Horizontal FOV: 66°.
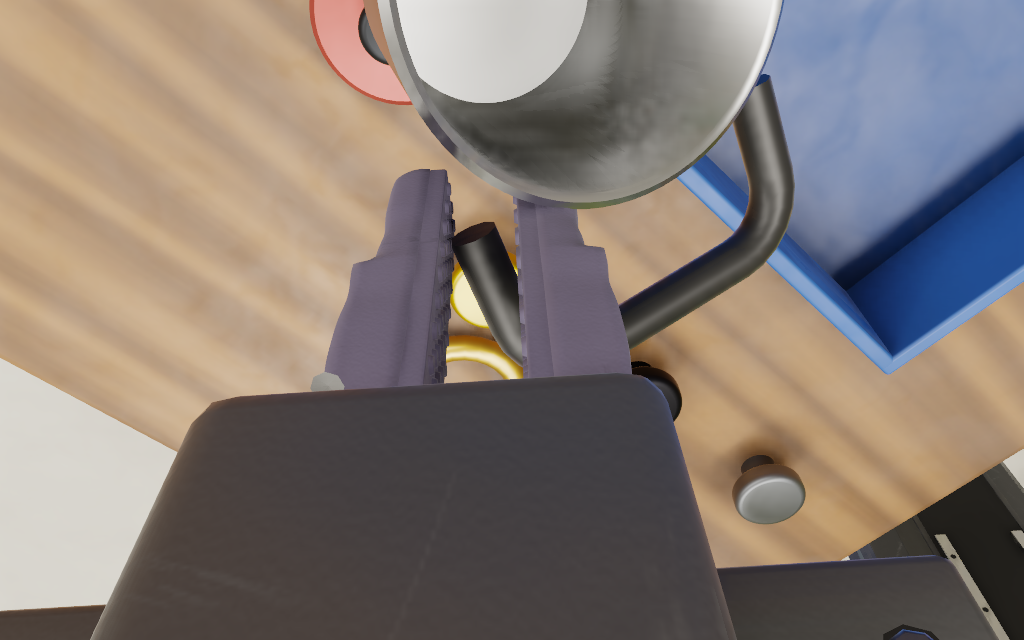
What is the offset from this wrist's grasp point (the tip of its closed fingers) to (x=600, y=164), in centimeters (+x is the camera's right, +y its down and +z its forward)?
(2.4, -0.6, -1.0)

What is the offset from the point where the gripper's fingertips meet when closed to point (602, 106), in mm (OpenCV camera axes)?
(26, -22, 6)

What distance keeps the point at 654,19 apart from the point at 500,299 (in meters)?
0.07

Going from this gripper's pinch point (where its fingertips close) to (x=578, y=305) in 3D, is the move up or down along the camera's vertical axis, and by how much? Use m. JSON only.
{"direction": "down", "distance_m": 0.023}

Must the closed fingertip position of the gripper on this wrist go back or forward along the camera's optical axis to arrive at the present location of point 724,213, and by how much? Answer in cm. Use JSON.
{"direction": "forward", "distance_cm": 14.8}

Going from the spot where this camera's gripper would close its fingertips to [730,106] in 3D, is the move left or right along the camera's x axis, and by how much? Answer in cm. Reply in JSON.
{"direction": "right", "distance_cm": 4.8}

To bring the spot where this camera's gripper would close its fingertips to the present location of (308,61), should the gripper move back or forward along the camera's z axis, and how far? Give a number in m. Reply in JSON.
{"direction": "forward", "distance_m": 0.183}

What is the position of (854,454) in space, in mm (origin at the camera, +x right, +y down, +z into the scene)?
(212, 83, 486)

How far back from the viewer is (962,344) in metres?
0.44

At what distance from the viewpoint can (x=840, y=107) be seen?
0.35 m

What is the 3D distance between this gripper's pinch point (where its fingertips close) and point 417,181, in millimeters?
17

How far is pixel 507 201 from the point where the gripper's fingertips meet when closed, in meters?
0.23

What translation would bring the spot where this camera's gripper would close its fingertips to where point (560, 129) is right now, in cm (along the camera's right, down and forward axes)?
(1.7, -1.6, 0.4)

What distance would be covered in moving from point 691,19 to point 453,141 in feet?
0.22

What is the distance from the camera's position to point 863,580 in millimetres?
62

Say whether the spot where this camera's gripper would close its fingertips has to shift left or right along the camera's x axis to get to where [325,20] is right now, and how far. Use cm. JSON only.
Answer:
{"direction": "left", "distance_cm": 7.3}

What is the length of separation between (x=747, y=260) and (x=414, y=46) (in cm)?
8.8

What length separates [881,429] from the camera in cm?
47.5

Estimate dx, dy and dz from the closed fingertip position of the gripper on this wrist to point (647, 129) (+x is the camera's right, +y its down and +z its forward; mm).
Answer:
(34, -14, -6)

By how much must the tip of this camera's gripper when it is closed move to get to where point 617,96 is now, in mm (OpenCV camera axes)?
(29, -24, 5)
